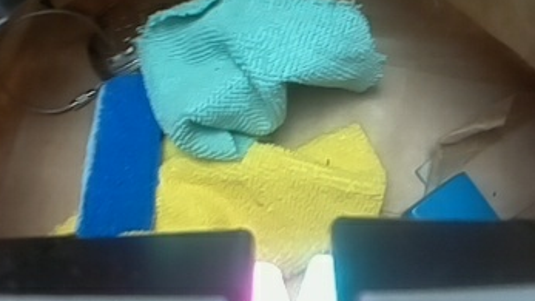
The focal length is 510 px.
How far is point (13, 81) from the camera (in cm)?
24.4
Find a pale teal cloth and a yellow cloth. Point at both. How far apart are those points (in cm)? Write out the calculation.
Pale teal cloth: at (221, 54), depth ≈ 20.1 cm
Yellow cloth: at (282, 193), depth ≈ 20.8 cm
Gap in the image plane ≈ 6.1 cm
Depth gap = 20.8 - 20.1 = 0.7 cm
Distance = √(gap in the image plane² + depth gap²) = √(6.1² + 0.7²) = 6.1 cm
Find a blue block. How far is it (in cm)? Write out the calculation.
Pixel: (124, 139)
Opposite edges: (86, 153), (160, 162)
Size in the image = √((160 - 86)² + (162 - 153)²) = 75 px
Physical size ≈ 3.0 cm
Depth = focal length · physical size / size in the image = 510 · 3.0 / 75 = 20.4 cm
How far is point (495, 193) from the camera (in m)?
0.215
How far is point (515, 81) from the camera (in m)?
0.222
